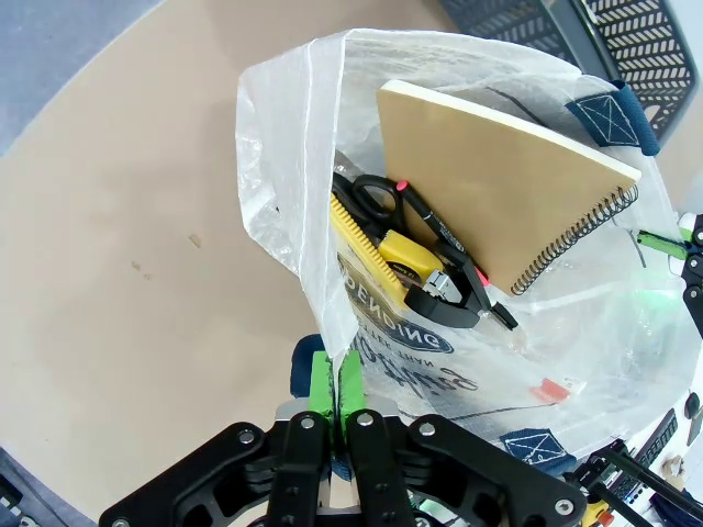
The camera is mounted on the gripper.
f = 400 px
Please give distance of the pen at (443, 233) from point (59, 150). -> Roughly 32.7 cm in a straight line.
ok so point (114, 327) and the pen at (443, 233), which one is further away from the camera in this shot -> It would be point (114, 327).
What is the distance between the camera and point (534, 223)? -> Its depth is about 21.3 cm.
